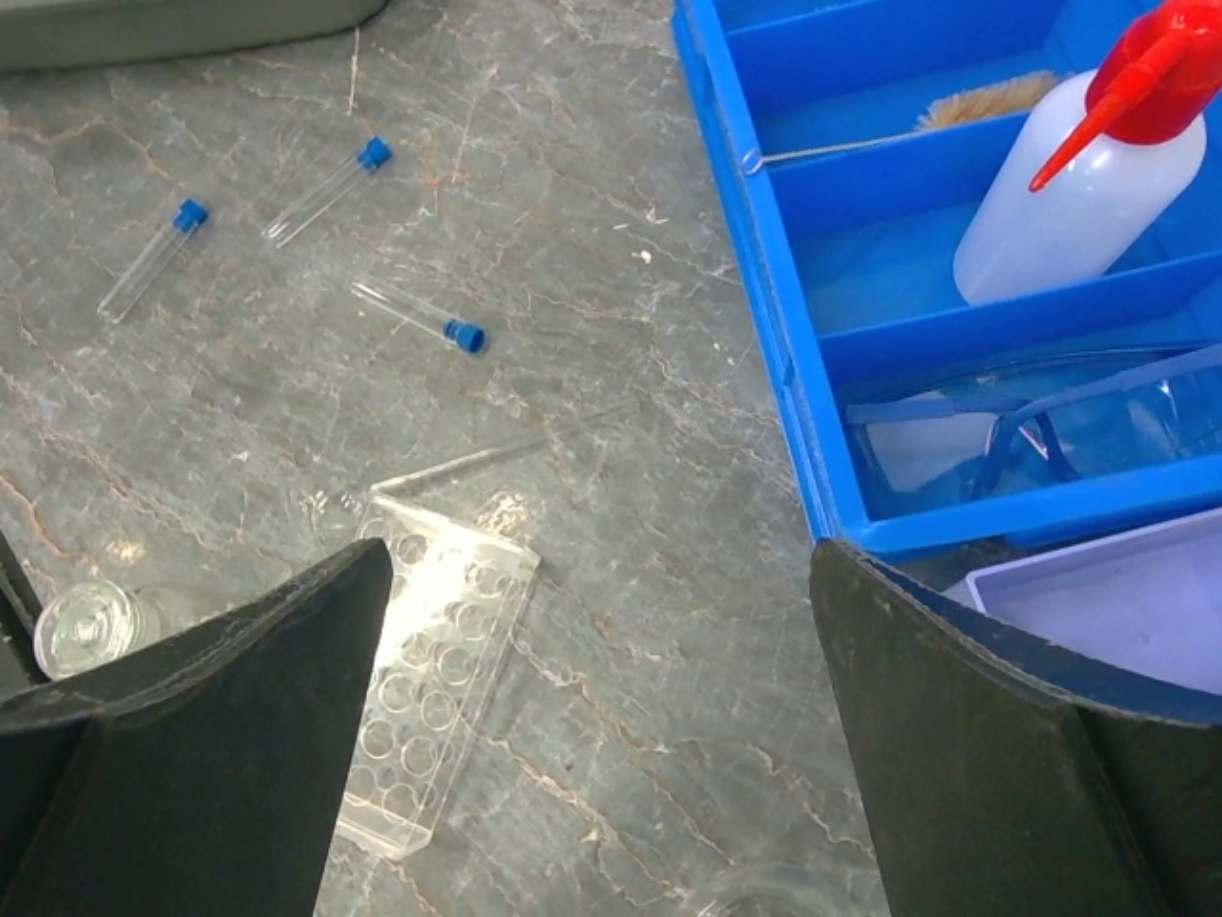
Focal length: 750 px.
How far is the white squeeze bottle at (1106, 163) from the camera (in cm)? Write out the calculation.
Real span ~ 5.7 cm
Edge pixels: (1043, 102), (1159, 213)
Span in pixels = sqrt((1159 - 1043)**2 + (213 - 102)**2) = 161 px
Distance = focal length * real span / span in pixels = 750 * 5.7 / 161 = 26.6 cm
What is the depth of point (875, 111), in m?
0.397
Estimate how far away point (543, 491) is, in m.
0.359
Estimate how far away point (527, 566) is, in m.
0.349
